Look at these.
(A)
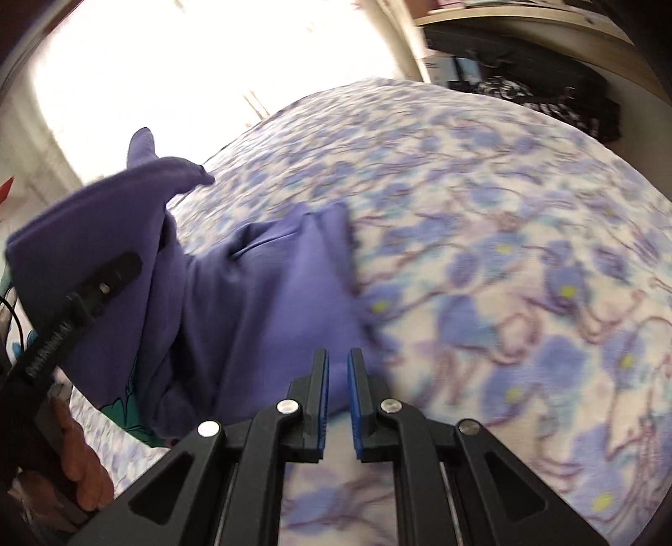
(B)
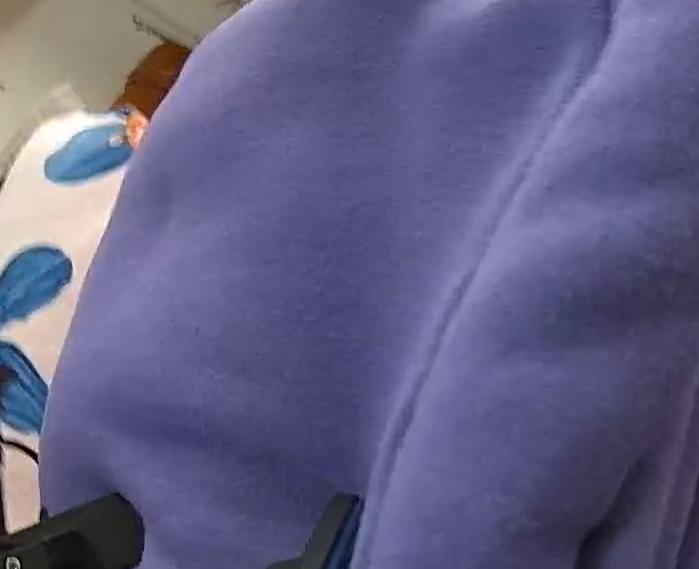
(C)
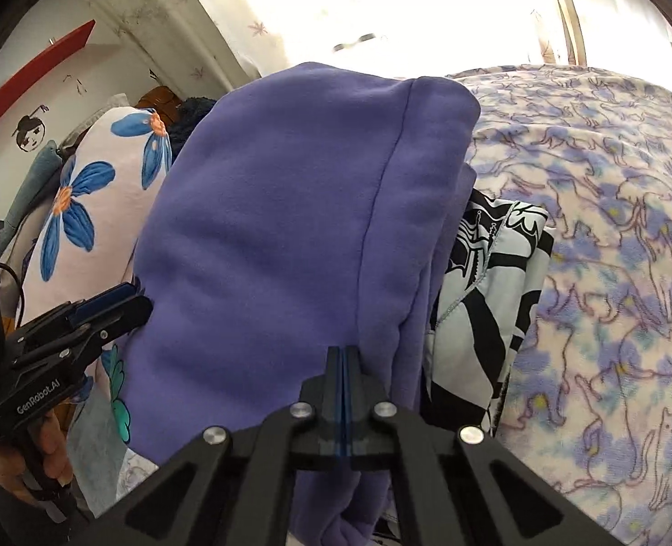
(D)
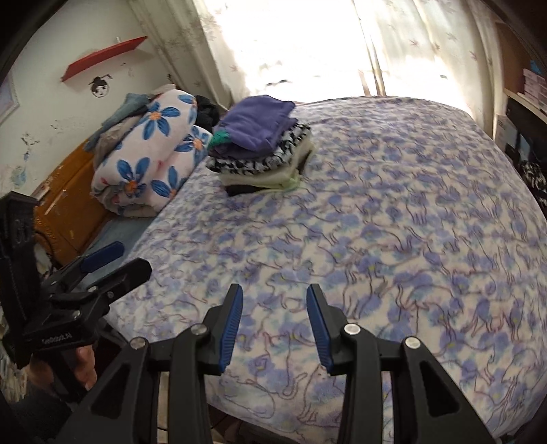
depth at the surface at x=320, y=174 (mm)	635
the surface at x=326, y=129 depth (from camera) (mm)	810
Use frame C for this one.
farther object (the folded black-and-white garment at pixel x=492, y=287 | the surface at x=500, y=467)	folded black-and-white garment at pixel x=492, y=287
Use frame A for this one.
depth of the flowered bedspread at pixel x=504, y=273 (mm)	182
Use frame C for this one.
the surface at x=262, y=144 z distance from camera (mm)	159
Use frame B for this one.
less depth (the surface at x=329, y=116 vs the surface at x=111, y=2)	surface at x=329, y=116
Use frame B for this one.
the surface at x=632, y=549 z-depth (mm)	67
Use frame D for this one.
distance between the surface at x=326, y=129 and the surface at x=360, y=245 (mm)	615
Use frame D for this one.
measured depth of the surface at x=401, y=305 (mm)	311
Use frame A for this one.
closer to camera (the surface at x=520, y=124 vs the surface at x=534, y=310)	surface at x=534, y=310
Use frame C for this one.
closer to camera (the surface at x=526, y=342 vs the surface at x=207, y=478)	surface at x=207, y=478
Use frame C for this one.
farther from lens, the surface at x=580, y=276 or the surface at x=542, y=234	surface at x=580, y=276
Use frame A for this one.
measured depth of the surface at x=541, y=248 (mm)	174
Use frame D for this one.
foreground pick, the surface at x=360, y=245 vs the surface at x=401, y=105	surface at x=360, y=245
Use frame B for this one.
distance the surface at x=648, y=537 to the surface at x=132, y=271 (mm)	145
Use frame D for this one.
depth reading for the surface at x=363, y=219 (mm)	474
